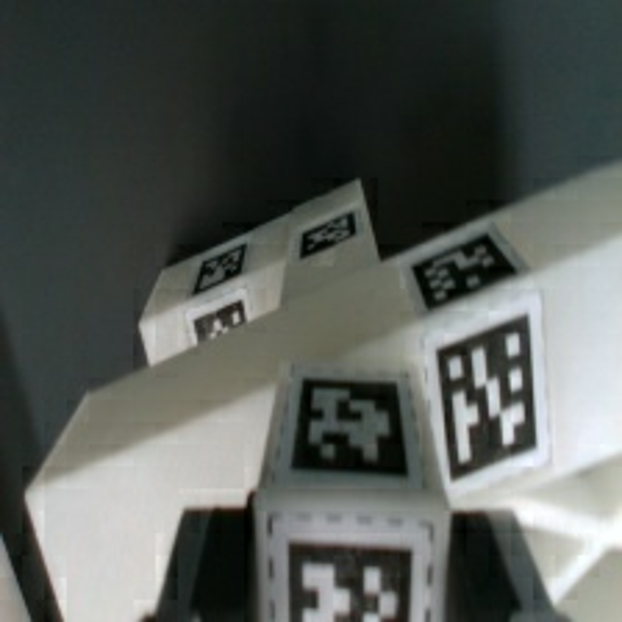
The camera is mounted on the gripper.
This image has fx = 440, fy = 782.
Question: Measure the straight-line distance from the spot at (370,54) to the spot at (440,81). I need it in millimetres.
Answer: approx 30 millimetres

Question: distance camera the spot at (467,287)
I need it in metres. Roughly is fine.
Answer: 0.11 metres from the camera.

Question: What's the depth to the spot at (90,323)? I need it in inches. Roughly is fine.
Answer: The camera is 8 inches from the spot at (90,323).

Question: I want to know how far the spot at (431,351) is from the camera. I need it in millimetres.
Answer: Estimated at 105 millimetres.

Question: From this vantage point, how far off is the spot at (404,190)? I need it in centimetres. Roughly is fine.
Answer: Depth: 19 centimetres.

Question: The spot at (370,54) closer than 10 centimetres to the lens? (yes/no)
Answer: no

